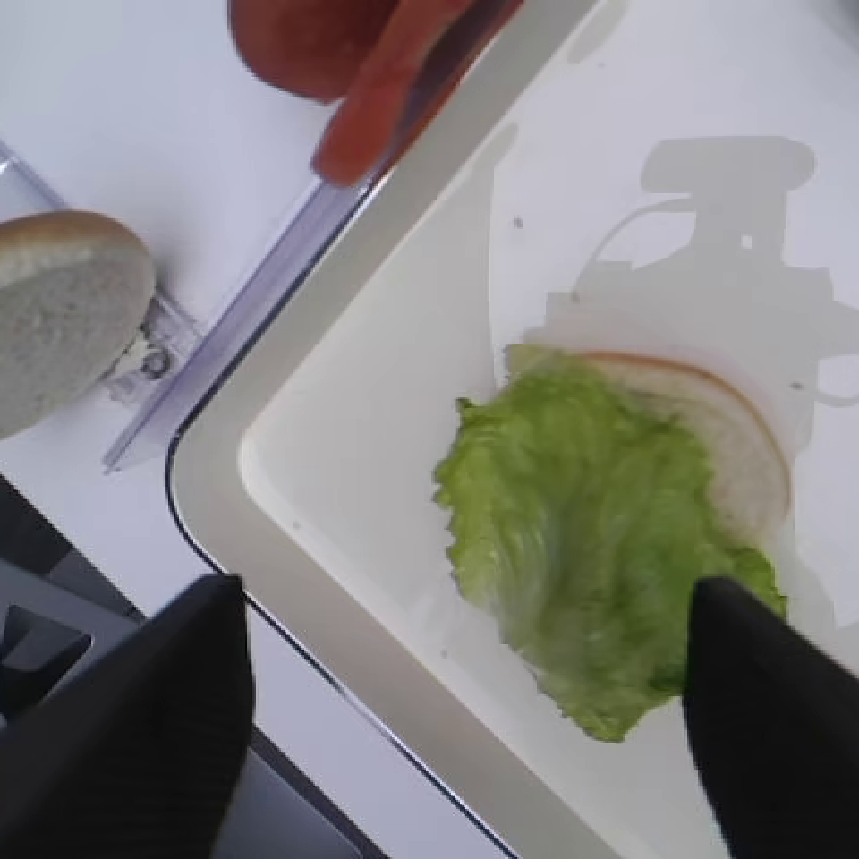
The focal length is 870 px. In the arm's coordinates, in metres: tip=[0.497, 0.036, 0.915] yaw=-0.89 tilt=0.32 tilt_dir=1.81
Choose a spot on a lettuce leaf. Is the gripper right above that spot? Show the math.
Lettuce leaf: at (586, 532)
Going straight down, the gripper lands at: (585, 438)
Offset right in the image ≈ 0.001 m
Offset up in the image ≈ -0.023 m
Image right, in the arm's axes = (cos(yaw), sin(yaw)) = (cos(-0.89), sin(-0.89)) = (0.629, -0.777)
Image up, in the arm's axes = (-sin(yaw), cos(yaw)) = (0.777, 0.629)
Move = offset right × image right + offset up × image up = 0.001 × (0.629, -0.777) + (-0.023) × (0.777, 0.629) = (-0.017, -0.015) m
Goal = tip + move = (0.497, 0.036) + (-0.017, -0.015) = (0.480, 0.021) m
Distance to move = √((-0.017)² + (-0.015)²) = 0.023 m
Lined up (within 0.02 m)? 0.023 ≥ 0.02, so no
